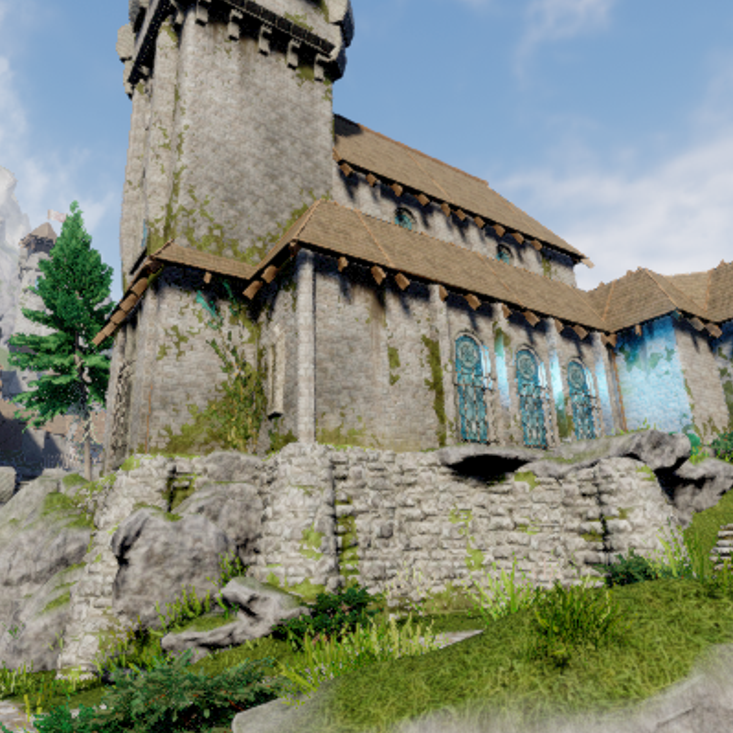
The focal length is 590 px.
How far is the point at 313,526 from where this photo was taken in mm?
13778

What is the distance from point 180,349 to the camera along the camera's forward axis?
17582 mm

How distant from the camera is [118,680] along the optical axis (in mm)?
6928

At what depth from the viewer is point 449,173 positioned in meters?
30.8

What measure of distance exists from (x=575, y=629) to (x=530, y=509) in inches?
456

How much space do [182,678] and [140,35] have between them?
1032 inches

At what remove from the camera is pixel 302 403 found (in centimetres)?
1583

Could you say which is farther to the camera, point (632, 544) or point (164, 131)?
point (164, 131)

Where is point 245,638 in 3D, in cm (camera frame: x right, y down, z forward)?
(-239, 539, 1180)

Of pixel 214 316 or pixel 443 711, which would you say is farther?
pixel 214 316

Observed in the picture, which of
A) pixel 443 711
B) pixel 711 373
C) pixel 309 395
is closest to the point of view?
pixel 443 711

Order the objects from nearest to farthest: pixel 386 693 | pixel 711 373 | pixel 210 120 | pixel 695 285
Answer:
pixel 386 693, pixel 210 120, pixel 711 373, pixel 695 285

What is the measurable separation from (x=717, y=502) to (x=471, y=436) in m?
7.68

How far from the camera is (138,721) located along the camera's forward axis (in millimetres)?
6672

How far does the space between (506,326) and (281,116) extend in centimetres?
1150

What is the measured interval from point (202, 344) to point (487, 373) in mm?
9524

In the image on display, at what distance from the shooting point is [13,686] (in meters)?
11.7

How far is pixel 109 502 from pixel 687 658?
13919 millimetres

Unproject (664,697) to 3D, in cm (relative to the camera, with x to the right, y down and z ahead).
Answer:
(231, 256, 446)

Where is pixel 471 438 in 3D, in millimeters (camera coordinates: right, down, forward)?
(3473, 2345, 19216)

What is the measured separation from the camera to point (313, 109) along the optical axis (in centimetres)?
2331

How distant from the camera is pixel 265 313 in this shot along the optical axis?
1878 cm

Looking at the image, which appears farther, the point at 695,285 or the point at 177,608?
the point at 695,285
